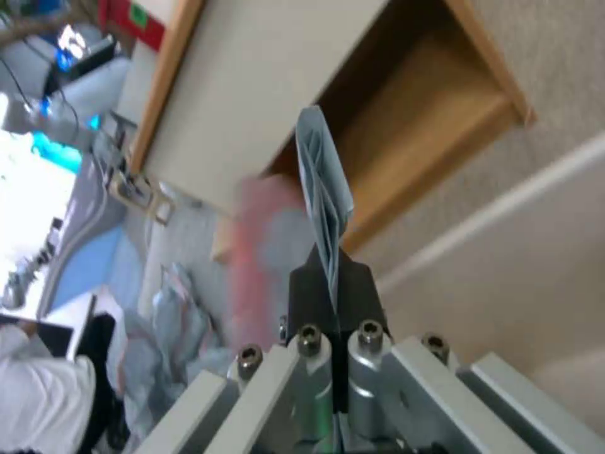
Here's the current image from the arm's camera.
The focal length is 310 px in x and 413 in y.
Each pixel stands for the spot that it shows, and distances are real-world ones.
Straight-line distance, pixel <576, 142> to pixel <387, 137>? 27.7 centimetres
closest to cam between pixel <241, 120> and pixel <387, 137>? pixel <241, 120>
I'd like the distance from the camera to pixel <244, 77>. 36.0 centimetres
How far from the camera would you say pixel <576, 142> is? 40.2 centimetres
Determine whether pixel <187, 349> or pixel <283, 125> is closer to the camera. pixel <283, 125>
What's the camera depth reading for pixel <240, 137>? 41.6 centimetres
